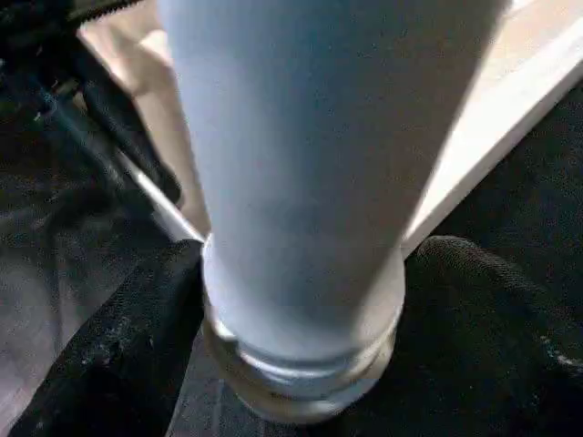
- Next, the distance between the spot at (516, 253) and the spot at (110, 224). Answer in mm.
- Going straight from the spot at (516, 253) to the spot at (110, 224) covers 182 millimeters.
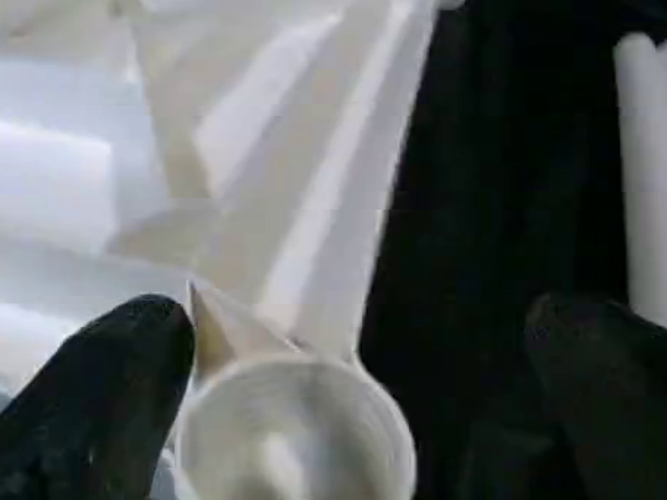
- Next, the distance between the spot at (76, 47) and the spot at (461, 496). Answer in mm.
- Going straight from the spot at (76, 47) to the spot at (461, 496) covers 353 millimeters.
